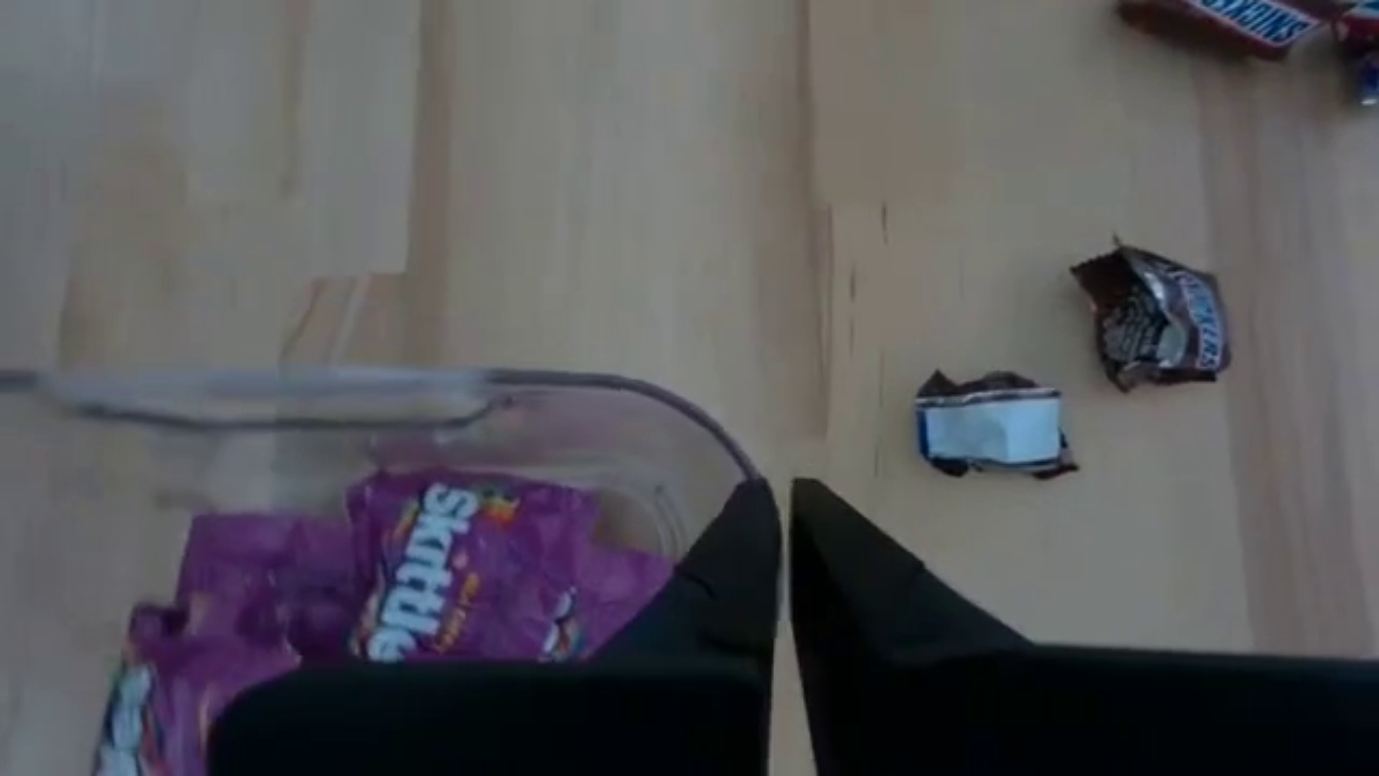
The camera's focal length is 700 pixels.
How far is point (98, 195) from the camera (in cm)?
26.2
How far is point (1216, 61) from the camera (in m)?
0.206
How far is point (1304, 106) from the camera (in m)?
0.200
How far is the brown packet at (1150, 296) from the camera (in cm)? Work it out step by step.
True size ≈ 3.7 cm
Edge pixels: (1134, 248), (1179, 383)
Apparent size = √((1179 - 1134)² + (383 - 248)²) = 142 px
Distance from the camera = focal length × true size / apparent size = 700 × 3.7 / 142 = 18.2 cm
